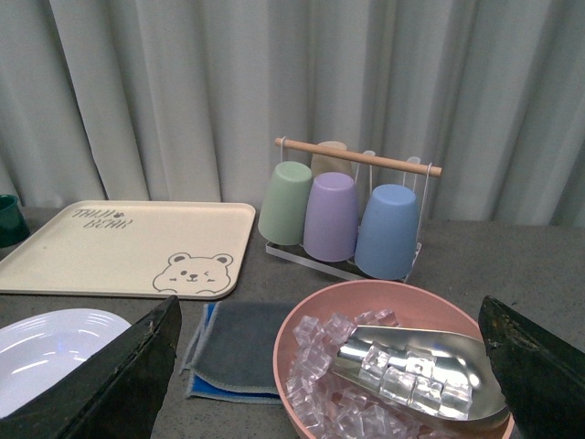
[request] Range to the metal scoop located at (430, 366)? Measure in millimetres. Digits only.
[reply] 311
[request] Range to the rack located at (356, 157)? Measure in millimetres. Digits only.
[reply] 516
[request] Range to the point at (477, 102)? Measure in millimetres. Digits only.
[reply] 627
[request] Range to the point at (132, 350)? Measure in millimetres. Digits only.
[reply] 75
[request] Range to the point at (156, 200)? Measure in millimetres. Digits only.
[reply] 753
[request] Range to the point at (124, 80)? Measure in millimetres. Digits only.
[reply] 628
